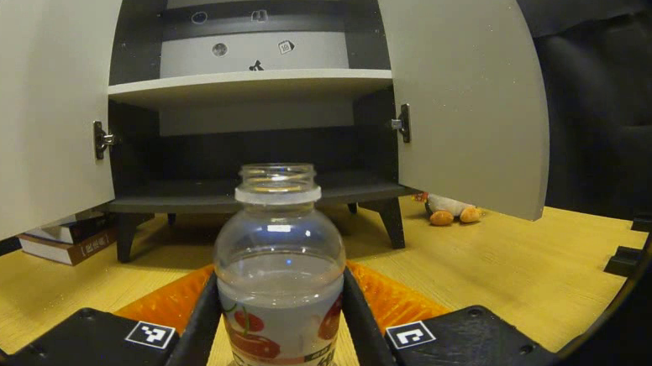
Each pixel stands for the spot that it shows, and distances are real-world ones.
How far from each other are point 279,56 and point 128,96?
380mm

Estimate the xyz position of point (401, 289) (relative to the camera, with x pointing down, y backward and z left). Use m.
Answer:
(0.059, -0.118, -0.038)

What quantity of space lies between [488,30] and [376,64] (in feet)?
0.934

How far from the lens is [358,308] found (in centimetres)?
10.8

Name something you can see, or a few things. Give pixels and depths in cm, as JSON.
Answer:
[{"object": "bottle", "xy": [279, 279], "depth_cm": 10.2}, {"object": "cabinet", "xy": [255, 86], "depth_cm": 36.8}]

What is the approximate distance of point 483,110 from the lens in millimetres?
227

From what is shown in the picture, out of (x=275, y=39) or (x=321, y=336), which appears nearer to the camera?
(x=321, y=336)

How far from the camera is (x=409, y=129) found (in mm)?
370

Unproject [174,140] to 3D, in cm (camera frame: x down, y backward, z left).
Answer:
(-10.1, -52.2, 33.6)

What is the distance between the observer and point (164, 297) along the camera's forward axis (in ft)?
0.324

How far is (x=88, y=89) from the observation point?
0.719ft

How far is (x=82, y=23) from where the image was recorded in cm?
16.6

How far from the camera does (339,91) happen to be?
450mm

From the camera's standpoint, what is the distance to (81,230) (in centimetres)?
29.9

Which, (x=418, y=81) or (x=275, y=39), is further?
(x=275, y=39)

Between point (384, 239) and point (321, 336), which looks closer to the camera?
point (321, 336)

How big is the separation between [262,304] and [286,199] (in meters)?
0.052

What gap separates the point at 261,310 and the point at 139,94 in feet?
1.234
